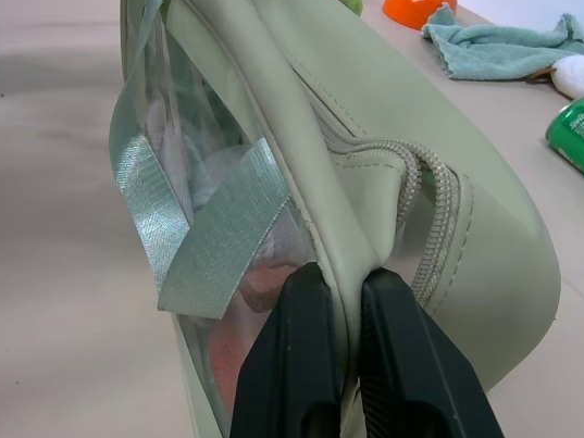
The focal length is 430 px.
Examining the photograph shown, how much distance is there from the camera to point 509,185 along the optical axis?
0.364ft

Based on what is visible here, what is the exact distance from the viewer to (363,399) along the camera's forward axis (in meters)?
0.08

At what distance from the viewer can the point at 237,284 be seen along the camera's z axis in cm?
11.8

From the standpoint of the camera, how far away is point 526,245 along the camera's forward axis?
0.10m

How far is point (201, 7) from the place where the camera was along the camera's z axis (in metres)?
0.13

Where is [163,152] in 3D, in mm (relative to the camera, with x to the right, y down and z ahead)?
(-56, -29, 191)

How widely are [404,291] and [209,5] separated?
99 millimetres

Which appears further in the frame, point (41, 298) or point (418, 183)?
point (41, 298)

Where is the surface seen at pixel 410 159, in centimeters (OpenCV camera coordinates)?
(2.6, -1.3, 9.6)

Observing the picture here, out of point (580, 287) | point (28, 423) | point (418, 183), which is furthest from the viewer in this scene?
point (580, 287)

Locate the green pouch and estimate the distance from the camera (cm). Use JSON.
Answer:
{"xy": [464, 186], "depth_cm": 9.6}

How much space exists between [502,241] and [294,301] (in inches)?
2.23

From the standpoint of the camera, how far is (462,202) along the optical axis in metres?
0.10

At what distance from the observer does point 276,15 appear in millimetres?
150

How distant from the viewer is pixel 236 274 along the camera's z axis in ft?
0.38

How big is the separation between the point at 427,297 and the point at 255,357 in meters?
0.04

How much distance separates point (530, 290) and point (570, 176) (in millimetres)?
374

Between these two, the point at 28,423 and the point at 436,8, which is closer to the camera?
the point at 28,423
